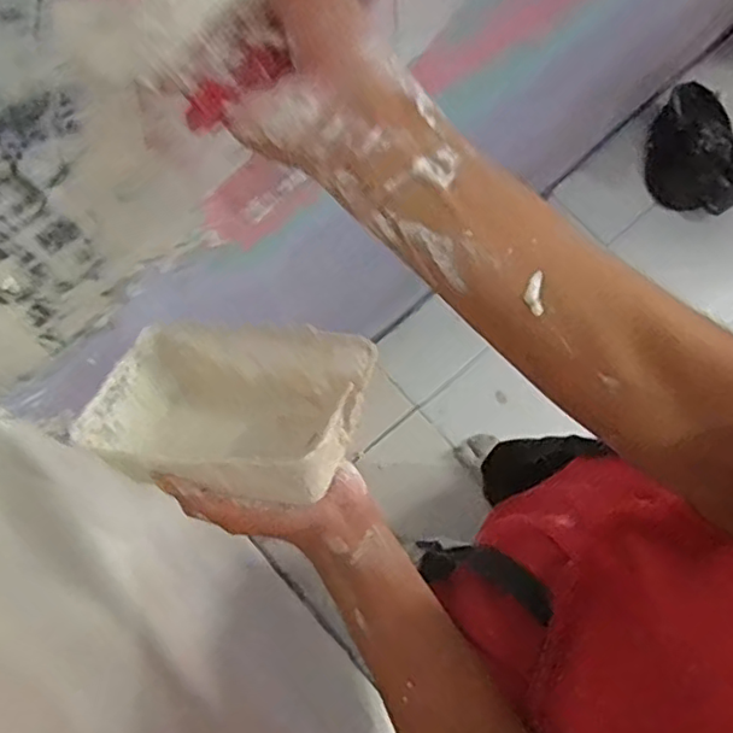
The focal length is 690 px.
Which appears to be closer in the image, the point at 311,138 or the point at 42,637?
the point at 311,138

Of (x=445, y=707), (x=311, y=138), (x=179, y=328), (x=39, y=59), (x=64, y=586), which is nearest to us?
(x=311, y=138)

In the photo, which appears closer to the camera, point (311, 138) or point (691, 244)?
point (311, 138)

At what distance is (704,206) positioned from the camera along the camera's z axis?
1.55 metres

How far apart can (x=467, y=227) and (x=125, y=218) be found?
30.4cm

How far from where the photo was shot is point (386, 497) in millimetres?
1457

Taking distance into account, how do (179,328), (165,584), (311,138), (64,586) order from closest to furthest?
1. (311,138)
2. (64,586)
3. (179,328)
4. (165,584)

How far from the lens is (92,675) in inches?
14.59

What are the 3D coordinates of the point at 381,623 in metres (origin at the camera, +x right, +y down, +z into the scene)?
(0.009, 0.155, 0.414)

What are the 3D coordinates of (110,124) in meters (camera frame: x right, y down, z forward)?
(-0.150, -0.142, 0.403)

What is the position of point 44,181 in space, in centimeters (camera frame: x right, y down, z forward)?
(-18.7, -10.7, 39.8)

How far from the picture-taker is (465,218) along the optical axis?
27.3 cm

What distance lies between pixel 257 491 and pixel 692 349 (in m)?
0.26

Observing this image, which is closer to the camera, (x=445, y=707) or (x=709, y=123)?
(x=445, y=707)

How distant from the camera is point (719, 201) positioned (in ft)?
5.06

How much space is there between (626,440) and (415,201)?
0.16 m

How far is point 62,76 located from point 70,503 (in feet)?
1.11

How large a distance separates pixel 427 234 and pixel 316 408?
0.23 m

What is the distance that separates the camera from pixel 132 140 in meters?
0.43

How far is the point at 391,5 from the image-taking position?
515 mm

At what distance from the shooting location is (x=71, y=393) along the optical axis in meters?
0.61

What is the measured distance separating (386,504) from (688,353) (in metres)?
1.19

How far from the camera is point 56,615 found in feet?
1.28
